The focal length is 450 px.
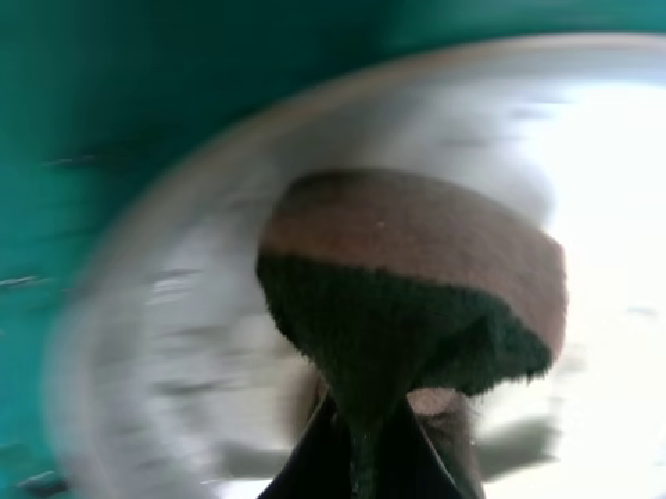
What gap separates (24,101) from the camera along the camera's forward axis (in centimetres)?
8.2

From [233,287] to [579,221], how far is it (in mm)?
73

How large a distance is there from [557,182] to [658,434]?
9.2 cm

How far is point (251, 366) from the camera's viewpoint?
111 millimetres

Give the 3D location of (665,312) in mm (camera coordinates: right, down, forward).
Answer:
(77, 15, 99)

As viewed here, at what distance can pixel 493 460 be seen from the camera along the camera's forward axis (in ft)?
0.43

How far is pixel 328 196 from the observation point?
0.09 m

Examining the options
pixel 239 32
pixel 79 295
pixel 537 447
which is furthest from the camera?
pixel 537 447

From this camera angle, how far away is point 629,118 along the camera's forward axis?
2.99 inches

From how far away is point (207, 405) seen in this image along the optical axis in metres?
0.12

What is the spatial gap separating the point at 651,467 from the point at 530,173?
111mm

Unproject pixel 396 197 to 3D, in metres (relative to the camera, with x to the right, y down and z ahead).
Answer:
(0.012, -0.010, 0.085)

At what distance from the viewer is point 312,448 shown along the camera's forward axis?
6.7 centimetres

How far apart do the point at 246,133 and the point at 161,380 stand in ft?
0.23

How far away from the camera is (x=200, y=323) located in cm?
10.6

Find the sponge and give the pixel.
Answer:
(410,283)

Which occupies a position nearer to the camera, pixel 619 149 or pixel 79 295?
pixel 619 149

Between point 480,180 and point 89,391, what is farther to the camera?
point 89,391
